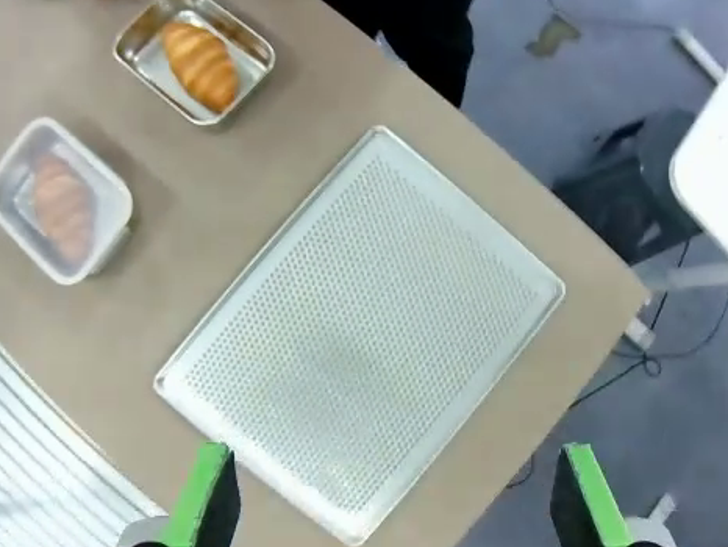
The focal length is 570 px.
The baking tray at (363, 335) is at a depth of 0.64 metres.
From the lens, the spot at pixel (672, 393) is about 1.58 metres away.
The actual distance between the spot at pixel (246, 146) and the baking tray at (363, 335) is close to 0.26 metres.
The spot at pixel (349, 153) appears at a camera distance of 0.65 metres.
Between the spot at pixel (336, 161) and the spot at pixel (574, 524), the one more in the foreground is the spot at pixel (574, 524).
